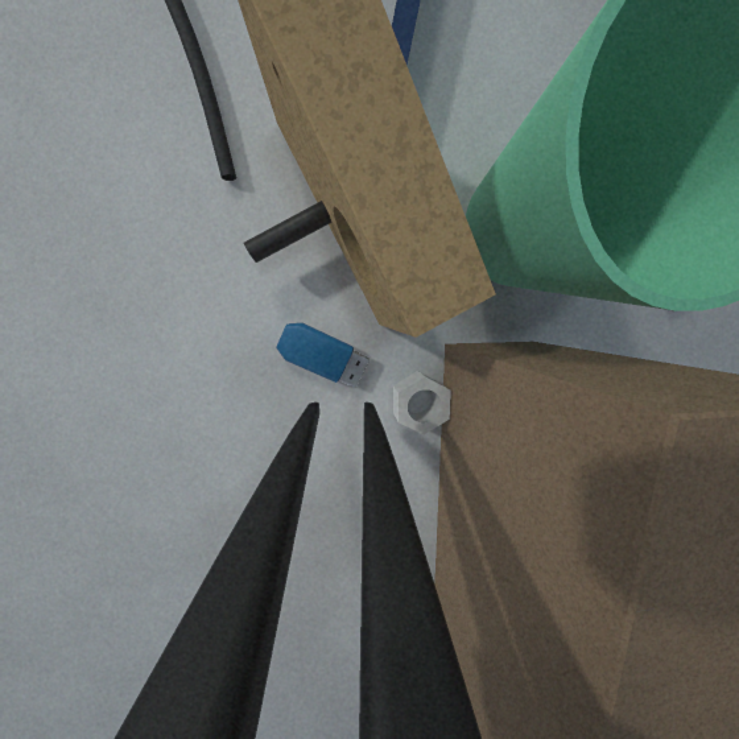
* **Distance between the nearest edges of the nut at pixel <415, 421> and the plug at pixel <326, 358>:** 0.018 m
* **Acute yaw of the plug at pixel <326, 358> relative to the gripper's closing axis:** 26°
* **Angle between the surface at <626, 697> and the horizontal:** 0°
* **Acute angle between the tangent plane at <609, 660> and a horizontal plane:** 89°
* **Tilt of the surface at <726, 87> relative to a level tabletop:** 80°
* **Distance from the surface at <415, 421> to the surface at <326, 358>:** 0.052 m
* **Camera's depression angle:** 76°
